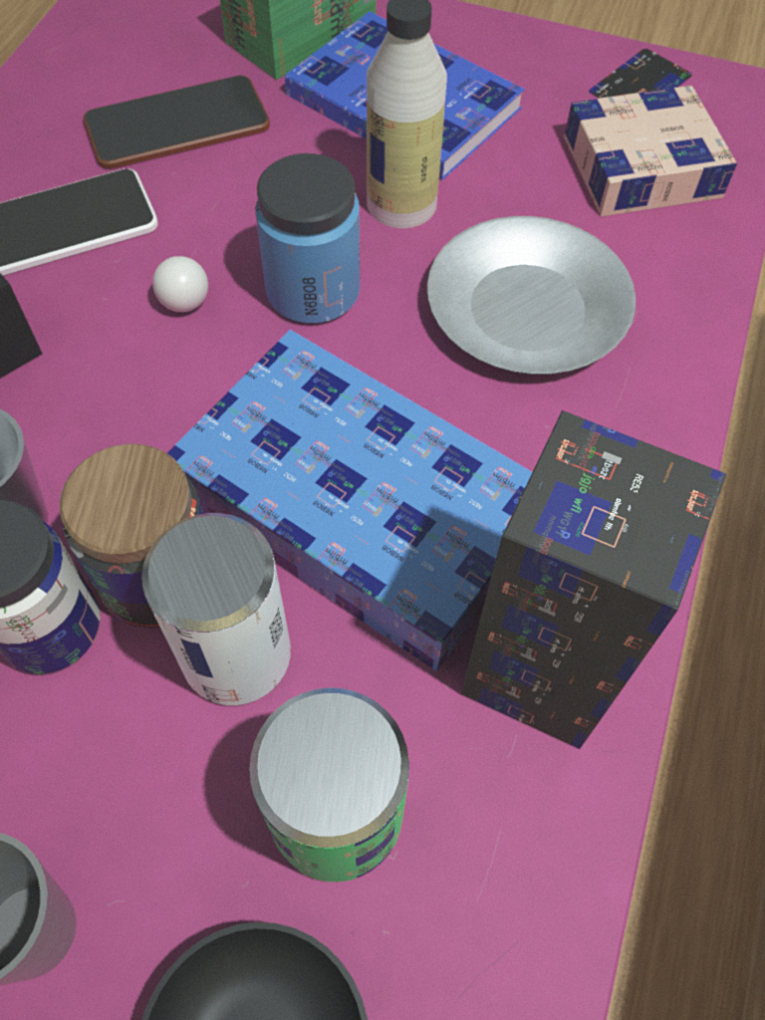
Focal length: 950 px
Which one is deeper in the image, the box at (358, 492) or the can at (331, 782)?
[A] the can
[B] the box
B
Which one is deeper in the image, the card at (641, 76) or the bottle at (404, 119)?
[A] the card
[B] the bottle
A
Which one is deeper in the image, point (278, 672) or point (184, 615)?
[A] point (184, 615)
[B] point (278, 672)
B
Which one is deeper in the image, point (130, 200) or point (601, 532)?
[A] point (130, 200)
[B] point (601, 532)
A
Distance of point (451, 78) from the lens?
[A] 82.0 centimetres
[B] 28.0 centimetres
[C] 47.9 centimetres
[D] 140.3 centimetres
A
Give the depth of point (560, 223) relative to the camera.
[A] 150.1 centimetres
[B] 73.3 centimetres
B
